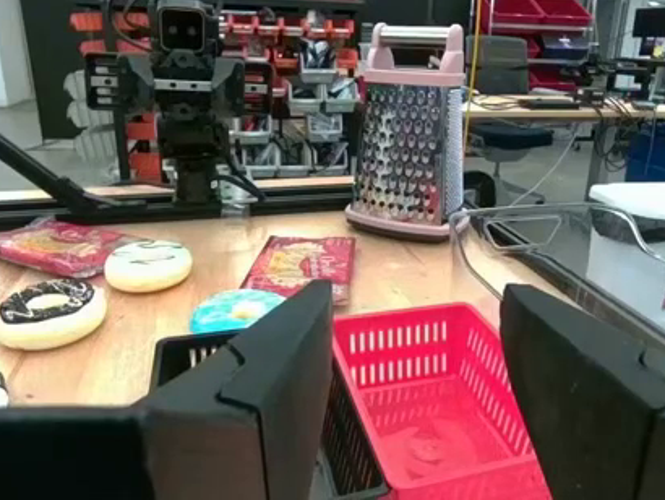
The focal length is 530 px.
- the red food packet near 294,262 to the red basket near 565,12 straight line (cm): 477.1
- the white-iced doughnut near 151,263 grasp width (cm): 8.1
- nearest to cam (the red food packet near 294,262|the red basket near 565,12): red food packet
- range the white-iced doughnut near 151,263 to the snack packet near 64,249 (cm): 12.7
